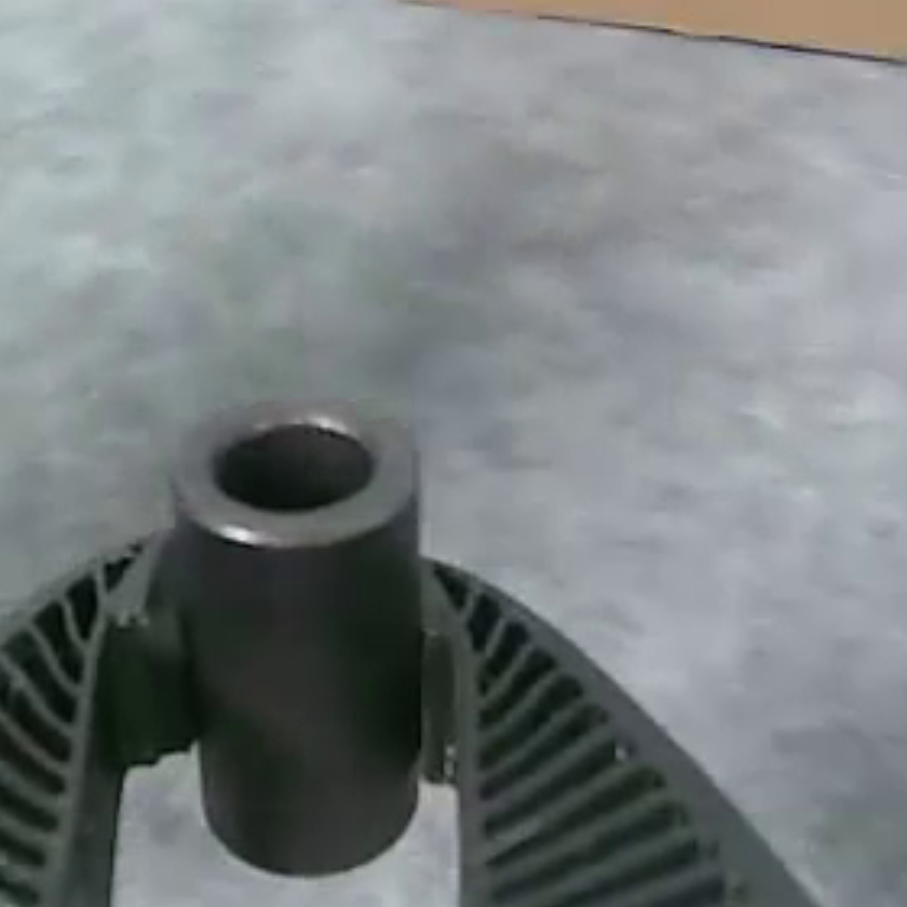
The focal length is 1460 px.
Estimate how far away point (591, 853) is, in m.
0.094
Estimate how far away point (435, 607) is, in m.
0.127
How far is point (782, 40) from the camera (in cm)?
30.4
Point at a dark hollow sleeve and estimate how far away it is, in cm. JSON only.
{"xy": [299, 642], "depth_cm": 11.8}
